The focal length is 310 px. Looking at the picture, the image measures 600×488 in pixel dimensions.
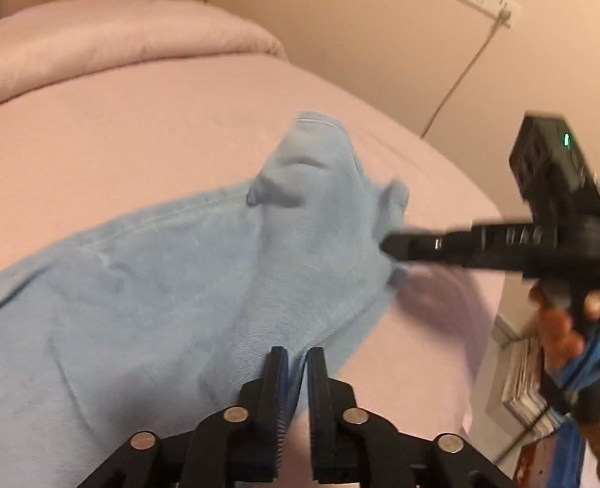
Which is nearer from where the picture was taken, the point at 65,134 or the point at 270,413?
the point at 270,413

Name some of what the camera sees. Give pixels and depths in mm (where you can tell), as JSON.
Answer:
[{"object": "pink bed cover", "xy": [132, 126], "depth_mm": 300}, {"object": "rolled pink duvet", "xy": [98, 36]}, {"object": "wall cable", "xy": [465, 75]}, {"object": "light blue denim pants", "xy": [118, 285], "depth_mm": 140}]

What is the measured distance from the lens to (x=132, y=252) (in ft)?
0.498

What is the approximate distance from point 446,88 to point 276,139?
1.834 feet

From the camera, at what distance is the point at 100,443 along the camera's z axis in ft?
0.302

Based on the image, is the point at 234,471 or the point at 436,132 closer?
the point at 234,471

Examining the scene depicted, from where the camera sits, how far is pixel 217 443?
0.061 metres

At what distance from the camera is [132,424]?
103 millimetres

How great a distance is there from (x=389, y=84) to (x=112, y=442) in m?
0.880

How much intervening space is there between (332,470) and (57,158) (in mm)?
337

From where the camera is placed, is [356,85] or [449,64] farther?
[356,85]

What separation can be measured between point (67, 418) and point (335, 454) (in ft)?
0.397

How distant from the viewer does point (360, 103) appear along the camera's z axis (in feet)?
1.899

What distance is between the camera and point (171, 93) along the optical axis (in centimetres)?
37.8

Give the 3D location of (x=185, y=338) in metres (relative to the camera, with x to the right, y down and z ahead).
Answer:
(-0.056, 0.045, 0.136)

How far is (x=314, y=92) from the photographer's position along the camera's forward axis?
1.766 ft

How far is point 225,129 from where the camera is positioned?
1.144ft

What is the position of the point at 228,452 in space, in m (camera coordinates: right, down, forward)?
(-0.017, 0.049, 0.060)
